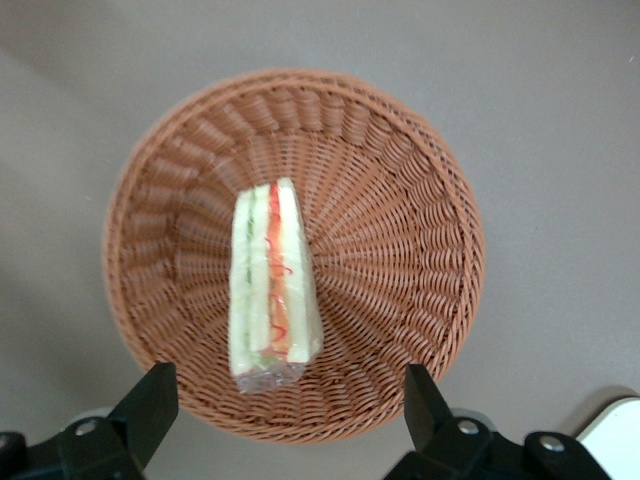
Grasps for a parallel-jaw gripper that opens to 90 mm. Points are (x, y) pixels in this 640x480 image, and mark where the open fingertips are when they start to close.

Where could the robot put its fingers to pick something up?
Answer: [[222, 315], [321, 311]]

